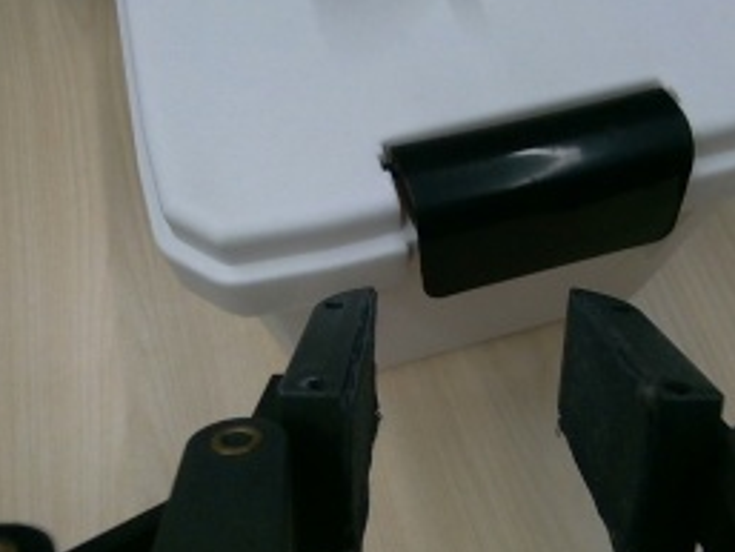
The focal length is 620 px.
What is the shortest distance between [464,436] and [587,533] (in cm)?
6.1

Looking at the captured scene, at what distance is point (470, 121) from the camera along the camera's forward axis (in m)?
0.142

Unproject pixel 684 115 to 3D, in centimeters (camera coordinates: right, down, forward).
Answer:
(7.4, -3.7, 14.0)

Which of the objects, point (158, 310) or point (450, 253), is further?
point (158, 310)

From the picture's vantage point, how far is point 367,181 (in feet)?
0.451

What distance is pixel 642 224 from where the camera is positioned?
0.148 metres

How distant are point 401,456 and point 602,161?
0.524 feet

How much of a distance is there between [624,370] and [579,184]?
71 millimetres

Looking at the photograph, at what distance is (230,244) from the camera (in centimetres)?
13.7

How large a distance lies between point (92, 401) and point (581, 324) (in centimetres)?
24.0

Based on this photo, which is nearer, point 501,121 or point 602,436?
point 602,436

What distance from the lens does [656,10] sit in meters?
0.153

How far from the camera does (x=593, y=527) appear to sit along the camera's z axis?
0.785ft

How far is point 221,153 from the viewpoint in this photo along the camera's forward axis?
14.3cm

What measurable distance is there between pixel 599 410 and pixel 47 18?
0.389m

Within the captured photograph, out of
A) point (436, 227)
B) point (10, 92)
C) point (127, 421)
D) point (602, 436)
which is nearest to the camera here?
point (602, 436)

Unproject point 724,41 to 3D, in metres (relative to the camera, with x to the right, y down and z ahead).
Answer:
(0.088, -0.058, 0.148)

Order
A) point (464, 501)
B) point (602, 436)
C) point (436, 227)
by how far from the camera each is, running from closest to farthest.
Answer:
1. point (602, 436)
2. point (436, 227)
3. point (464, 501)

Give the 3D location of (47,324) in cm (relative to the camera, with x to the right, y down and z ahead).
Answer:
(-14.4, 2.2, 28.9)

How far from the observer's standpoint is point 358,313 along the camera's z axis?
0.096 meters

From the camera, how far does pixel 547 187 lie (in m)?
0.137

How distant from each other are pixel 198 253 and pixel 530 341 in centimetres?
17.3

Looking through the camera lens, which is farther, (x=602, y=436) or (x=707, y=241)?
(x=707, y=241)
